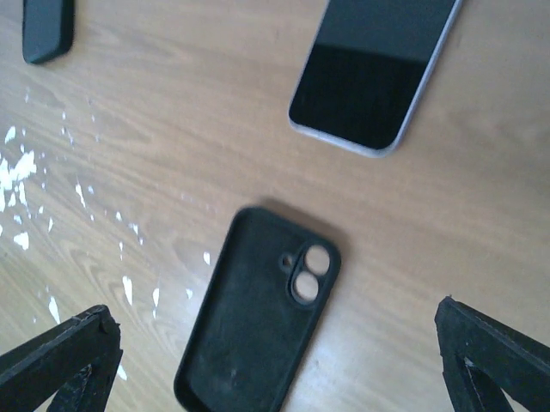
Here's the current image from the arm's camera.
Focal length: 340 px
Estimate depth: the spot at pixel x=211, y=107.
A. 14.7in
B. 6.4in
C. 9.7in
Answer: C. 9.7in
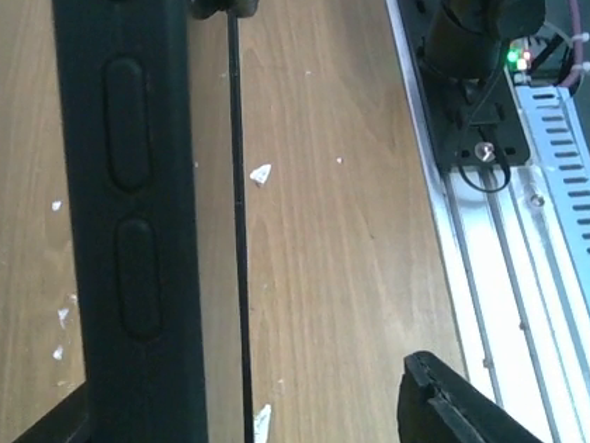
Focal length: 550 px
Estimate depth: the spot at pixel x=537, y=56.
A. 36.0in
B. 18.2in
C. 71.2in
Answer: B. 18.2in
